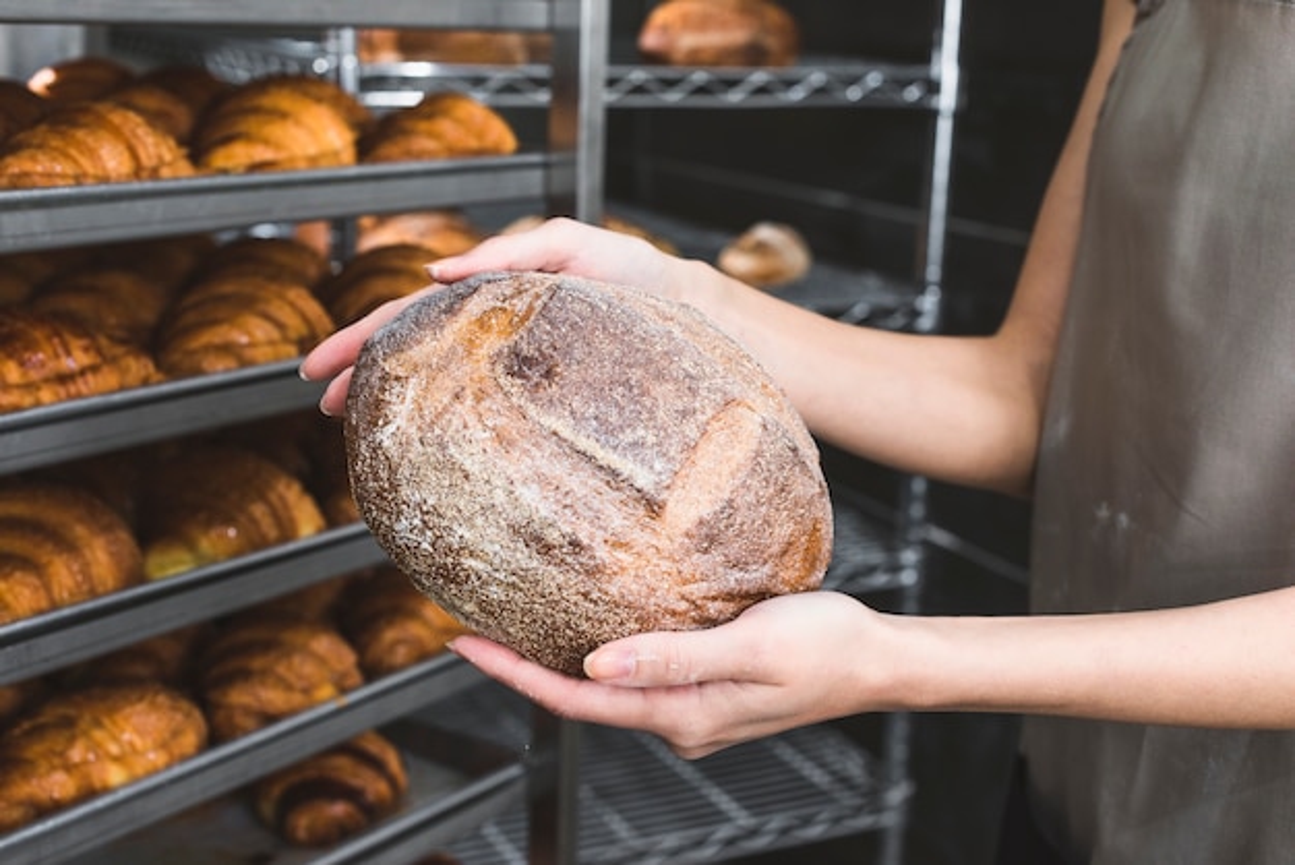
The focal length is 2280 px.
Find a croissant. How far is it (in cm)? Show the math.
Position in the image: (218, 508)
Endpoints: (141, 520), (309, 495)
Apparent size = √((309 − 141)² + (520 − 495)²) = 170 px
Actual size ≈ 9.8 cm
Depth = focal length × actual size / apparent size = 2280 × 9.8 / 170 = 131.4 cm
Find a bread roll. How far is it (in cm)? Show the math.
Position in the image: (582, 464)
Endpoints: (350, 398), (830, 534)
Apparent size = √((830 − 350)² + (534 − 398)²) = 499 px
Actual size ≈ 22.0 cm
Depth = focal length × actual size / apparent size = 2280 × 22.0 / 499 = 100.5 cm
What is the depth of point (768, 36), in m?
1.929
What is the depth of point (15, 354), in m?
1.172
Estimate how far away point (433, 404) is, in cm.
101.1
